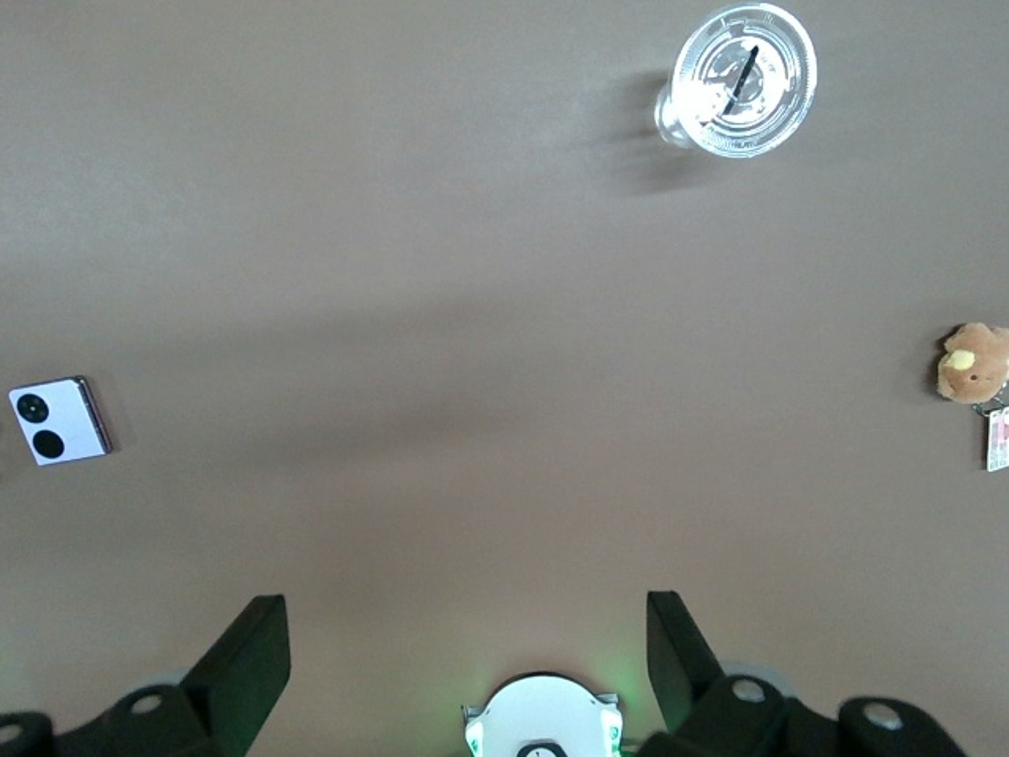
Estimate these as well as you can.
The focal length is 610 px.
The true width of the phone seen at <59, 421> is 8.0 centimeters.
